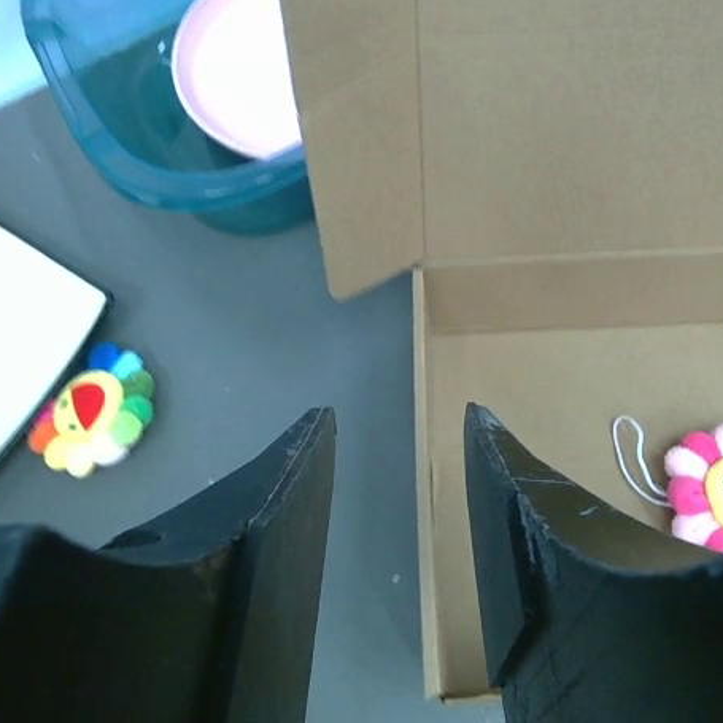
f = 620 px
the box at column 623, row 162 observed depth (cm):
24.3
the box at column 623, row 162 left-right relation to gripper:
right
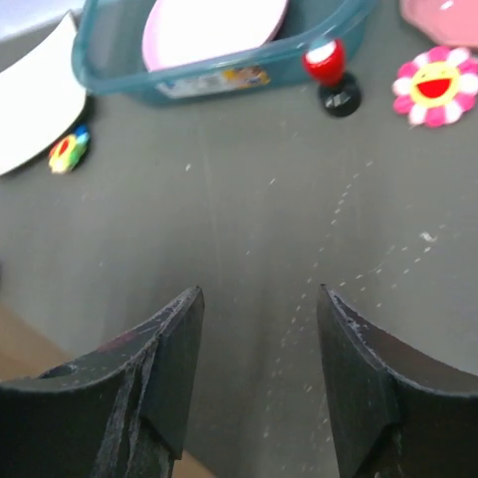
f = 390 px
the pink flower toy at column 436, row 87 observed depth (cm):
33.5
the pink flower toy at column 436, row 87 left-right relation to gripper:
right
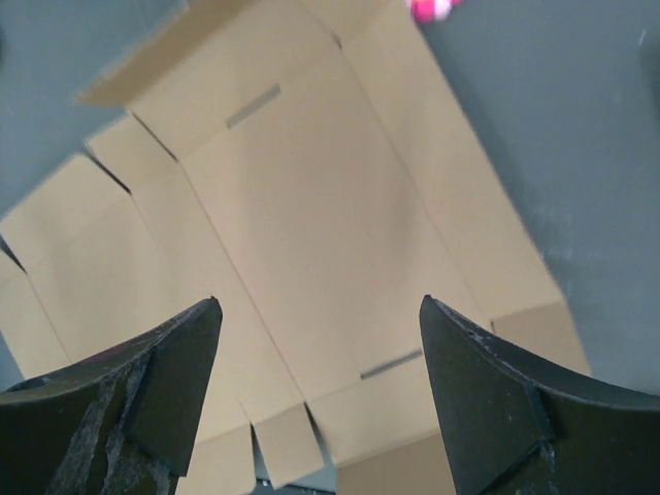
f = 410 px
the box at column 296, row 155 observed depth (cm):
35.0
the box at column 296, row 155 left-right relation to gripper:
left
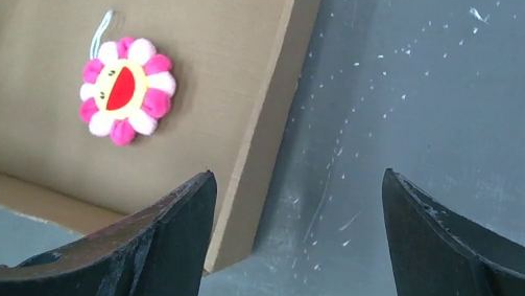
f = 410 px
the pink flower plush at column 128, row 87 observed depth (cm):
26.2
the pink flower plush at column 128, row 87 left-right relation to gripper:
left
